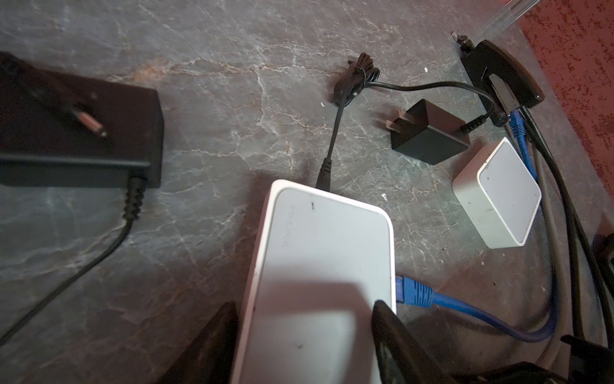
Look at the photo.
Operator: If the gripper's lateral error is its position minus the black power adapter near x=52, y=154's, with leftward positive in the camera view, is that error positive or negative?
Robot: negative
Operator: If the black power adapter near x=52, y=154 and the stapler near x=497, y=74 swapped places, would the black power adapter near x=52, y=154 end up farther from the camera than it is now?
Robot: yes
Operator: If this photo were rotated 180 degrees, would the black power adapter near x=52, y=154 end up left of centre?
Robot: no
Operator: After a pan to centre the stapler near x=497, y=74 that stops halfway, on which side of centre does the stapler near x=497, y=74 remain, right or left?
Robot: right
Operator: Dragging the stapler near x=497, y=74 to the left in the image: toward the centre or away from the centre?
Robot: toward the centre
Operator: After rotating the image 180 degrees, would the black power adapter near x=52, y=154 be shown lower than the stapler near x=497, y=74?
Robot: no
